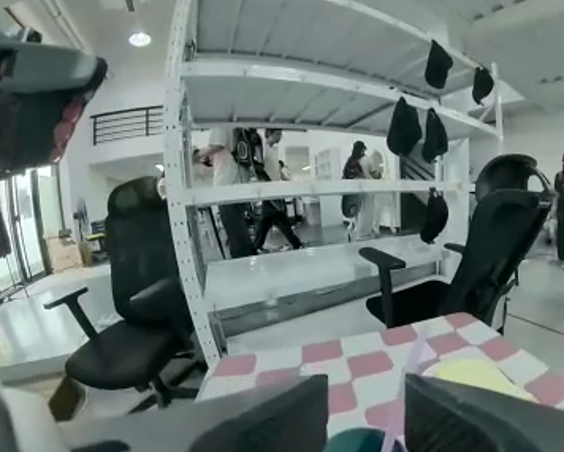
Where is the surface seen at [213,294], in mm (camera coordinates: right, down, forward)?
(-257, 239, 874)

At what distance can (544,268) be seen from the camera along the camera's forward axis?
1698mm

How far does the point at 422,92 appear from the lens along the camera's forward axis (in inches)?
65.14

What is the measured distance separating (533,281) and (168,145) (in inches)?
123.10

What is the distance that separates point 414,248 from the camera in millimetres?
1188

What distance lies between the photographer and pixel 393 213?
3913mm

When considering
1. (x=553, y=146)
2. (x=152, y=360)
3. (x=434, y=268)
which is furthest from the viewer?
(x=553, y=146)

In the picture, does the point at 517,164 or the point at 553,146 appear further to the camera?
the point at 553,146

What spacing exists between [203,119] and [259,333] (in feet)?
4.167

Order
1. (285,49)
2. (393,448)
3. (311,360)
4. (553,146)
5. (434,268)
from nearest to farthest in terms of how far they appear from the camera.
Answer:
(393,448) → (311,360) → (285,49) → (434,268) → (553,146)

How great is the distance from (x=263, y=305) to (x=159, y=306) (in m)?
0.742

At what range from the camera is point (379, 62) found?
52.59 inches

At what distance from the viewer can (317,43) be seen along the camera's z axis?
1.203 metres

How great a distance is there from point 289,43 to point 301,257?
118.8cm

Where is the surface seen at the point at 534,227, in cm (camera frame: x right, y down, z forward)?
(85.4, -2.8, 52.1)

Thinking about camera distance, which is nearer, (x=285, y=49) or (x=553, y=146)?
(x=285, y=49)

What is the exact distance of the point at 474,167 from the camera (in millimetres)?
3725

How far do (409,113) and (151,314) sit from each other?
1.352 metres

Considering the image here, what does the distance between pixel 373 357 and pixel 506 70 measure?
406.4 cm

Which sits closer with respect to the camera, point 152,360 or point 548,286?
point 152,360

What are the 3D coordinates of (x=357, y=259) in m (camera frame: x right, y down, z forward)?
(0.359, 0.159, 1.106)

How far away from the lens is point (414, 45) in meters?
1.060

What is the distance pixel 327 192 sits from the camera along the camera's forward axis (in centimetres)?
91.4
